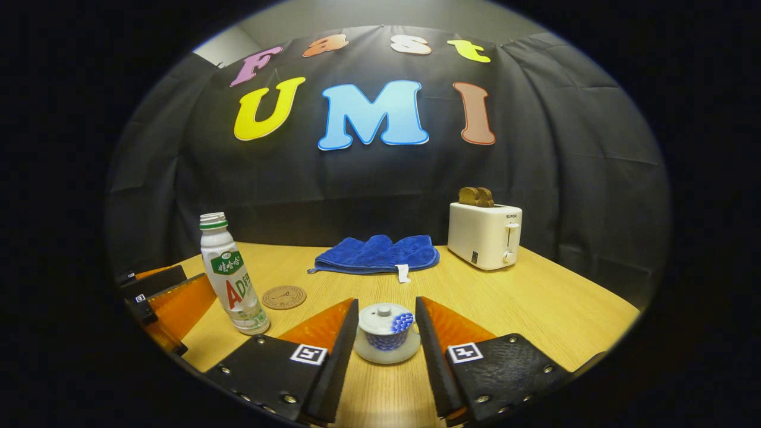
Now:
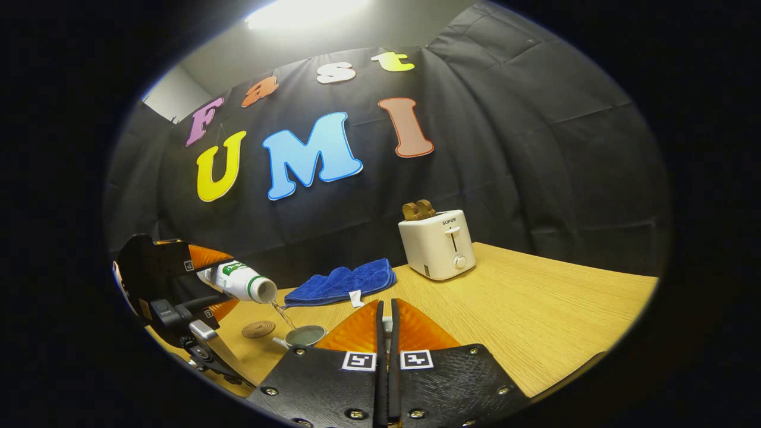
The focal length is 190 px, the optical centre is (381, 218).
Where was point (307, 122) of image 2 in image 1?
[376, 82]
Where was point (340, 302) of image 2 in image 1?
[382, 274]
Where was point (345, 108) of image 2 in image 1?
[418, 79]
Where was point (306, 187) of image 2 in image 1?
[364, 144]
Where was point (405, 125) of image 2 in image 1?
[475, 112]
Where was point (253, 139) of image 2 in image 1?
[311, 87]
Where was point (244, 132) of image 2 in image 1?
[302, 78]
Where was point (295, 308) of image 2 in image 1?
[327, 273]
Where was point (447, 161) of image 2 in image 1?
[503, 157]
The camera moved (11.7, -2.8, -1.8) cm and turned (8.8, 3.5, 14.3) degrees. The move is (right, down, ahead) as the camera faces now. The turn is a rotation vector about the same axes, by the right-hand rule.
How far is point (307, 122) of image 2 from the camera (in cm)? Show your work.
In image 1: (376, 82)
Lens distortion: too large to triangulate
Estimated depth ≈ 65.7 cm
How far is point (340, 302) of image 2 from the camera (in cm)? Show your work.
In image 1: (382, 274)
Lens distortion: too large to triangulate
Estimated depth ≈ 41.4 cm
